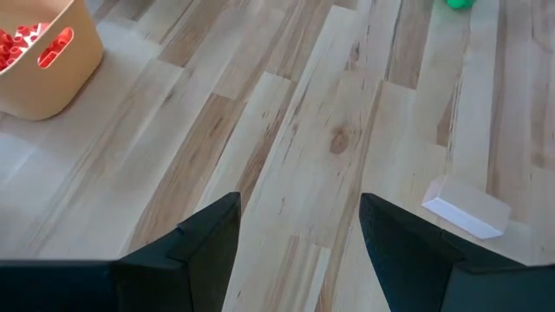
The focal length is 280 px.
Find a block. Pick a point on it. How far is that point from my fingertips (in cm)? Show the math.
Where the fingertips would meet: at (305, 207), depth ≈ 11.0 cm
Block: at (455, 200), depth ≈ 24.7 cm
Forward = object depth − fingertip depth = 24.7 − 11.0 = 13.7 cm
Right of the fingertips ≈ 14.6 cm
Down from the fingertips ≈ 1.8 cm
Distance = √(forward² + right² + down²) = √(13.7² + 14.6² + 1.8²) = 20.1 cm
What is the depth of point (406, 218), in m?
0.082
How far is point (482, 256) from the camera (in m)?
0.061
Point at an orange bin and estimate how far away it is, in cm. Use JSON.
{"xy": [39, 90], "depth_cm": 26.1}
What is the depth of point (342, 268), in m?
0.249
